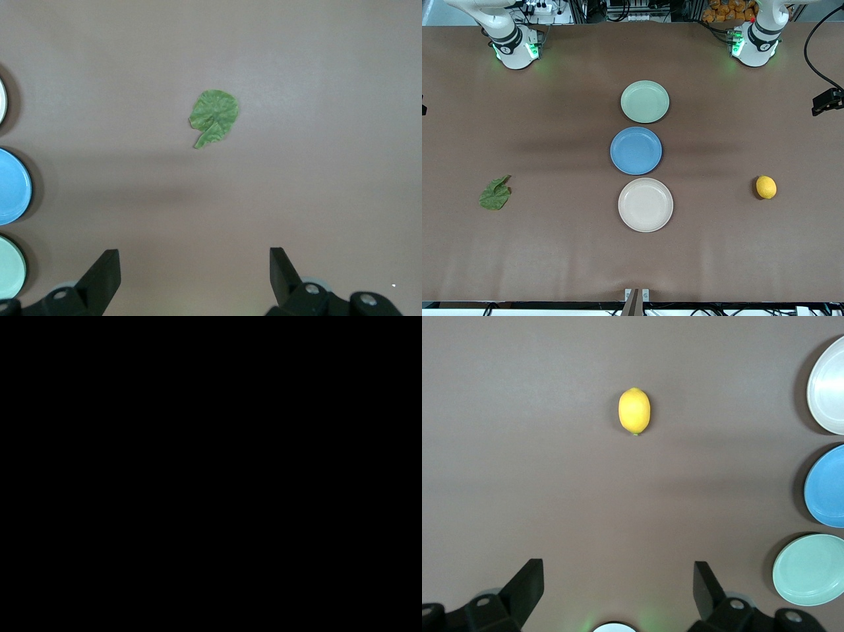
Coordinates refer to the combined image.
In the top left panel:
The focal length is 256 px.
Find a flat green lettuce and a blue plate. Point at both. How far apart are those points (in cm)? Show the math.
Flat green lettuce: at (214, 118), depth ≈ 60.1 cm
Blue plate: at (12, 187), depth ≈ 62.7 cm
Offset in the image plane ≈ 52.9 cm
Depth offset = 62.7 − 60.1 = 2.6 cm
Total distance = √(offset in the image plane² + depth offset²) = √(52.9² + 2.6²) = 53.0 cm
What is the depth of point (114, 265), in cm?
14.1
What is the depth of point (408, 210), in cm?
63.0
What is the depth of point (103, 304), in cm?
12.7
